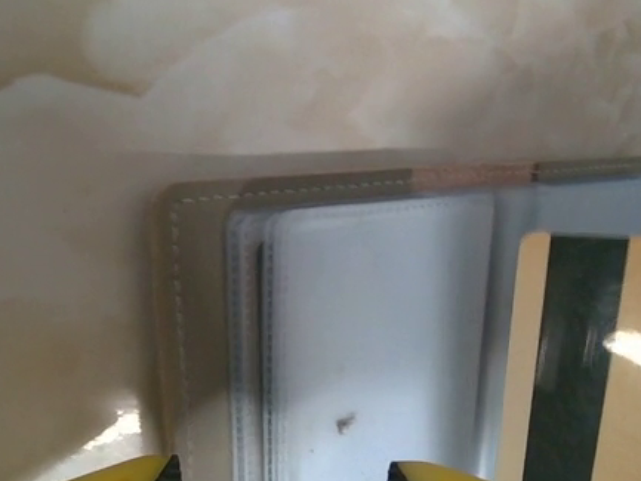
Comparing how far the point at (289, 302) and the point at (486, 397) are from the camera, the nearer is the point at (289, 302).
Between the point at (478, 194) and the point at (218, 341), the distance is 7 centimeters.
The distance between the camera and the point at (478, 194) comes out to 14 centimeters.
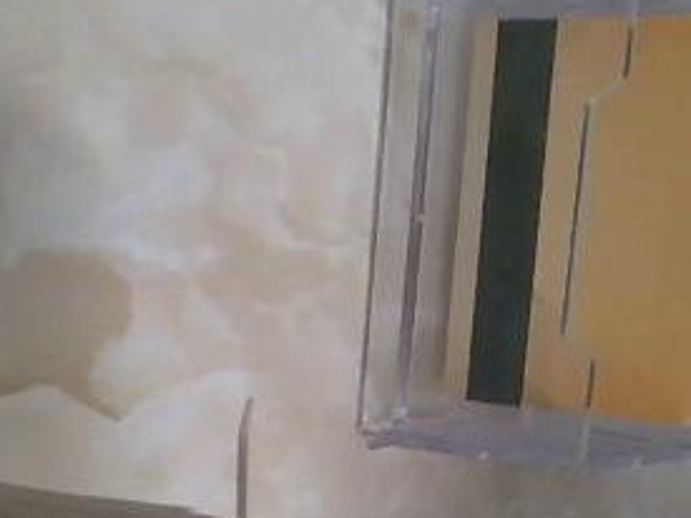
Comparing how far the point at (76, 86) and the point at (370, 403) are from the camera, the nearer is the point at (76, 86).
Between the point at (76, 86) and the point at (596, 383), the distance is 13 centimeters.
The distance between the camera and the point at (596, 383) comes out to 22 centimeters.
